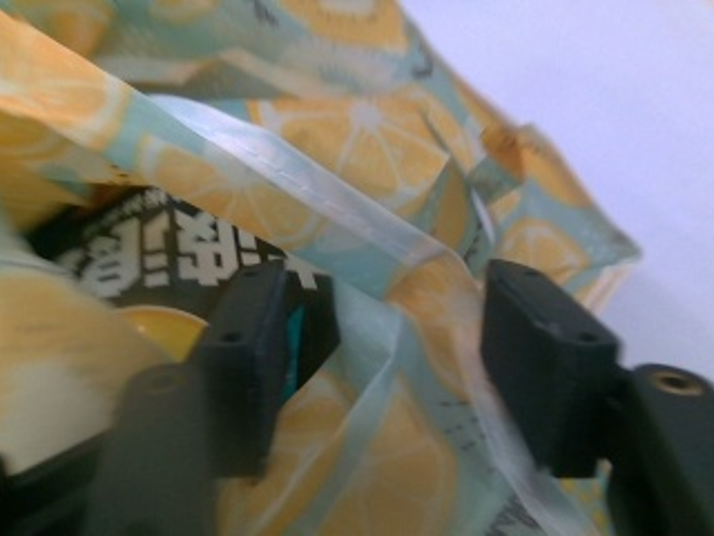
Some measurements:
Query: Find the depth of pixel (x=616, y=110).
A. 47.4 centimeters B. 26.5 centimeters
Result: B. 26.5 centimeters
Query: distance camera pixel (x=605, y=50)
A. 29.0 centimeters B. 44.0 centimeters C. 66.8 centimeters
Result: A. 29.0 centimeters
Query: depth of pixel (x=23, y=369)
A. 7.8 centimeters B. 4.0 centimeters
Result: A. 7.8 centimeters
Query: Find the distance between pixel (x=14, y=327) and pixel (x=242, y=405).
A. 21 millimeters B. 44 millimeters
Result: B. 44 millimeters
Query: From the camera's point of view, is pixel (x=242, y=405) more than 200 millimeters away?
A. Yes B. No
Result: B. No
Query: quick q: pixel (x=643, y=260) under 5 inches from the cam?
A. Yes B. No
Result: B. No
